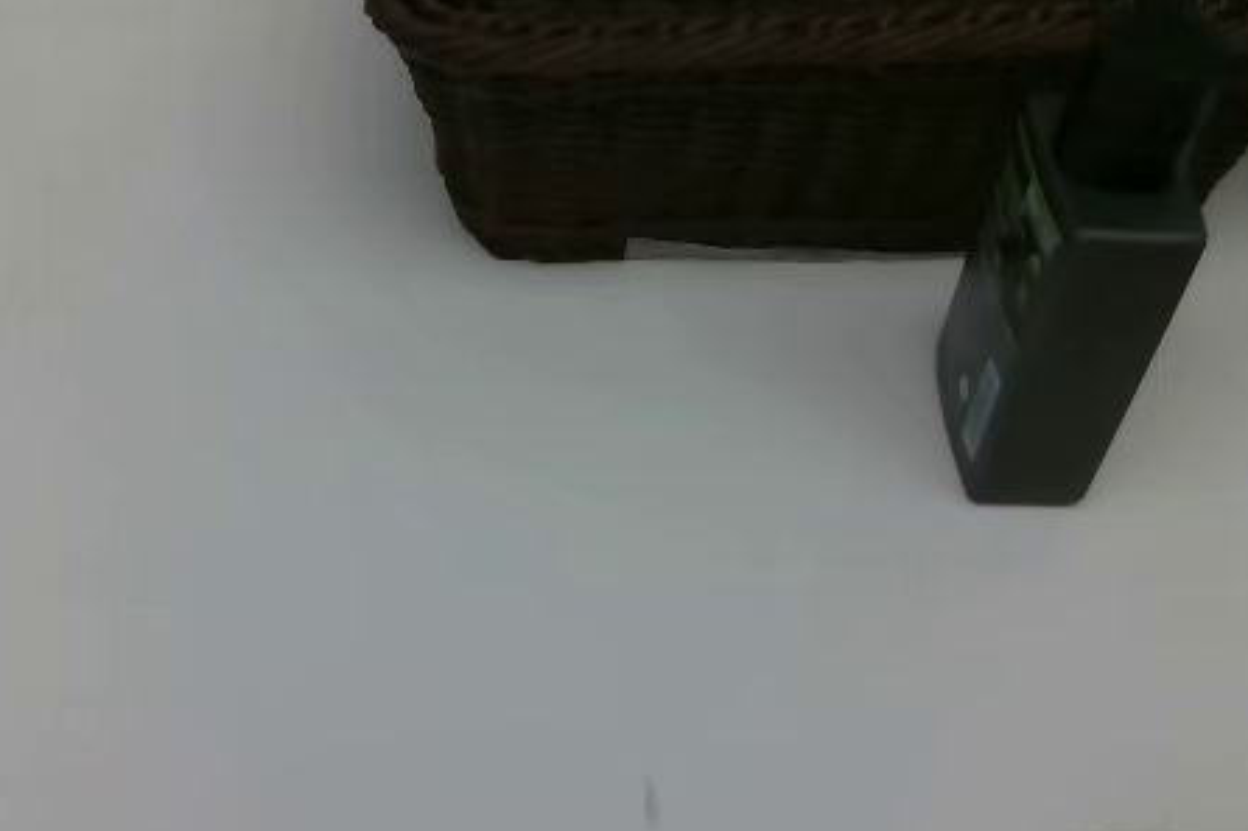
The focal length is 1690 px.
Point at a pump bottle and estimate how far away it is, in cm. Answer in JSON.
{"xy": [1070, 317], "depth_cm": 42.0}
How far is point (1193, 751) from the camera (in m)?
0.430
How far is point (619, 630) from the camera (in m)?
0.448
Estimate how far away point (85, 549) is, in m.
0.461
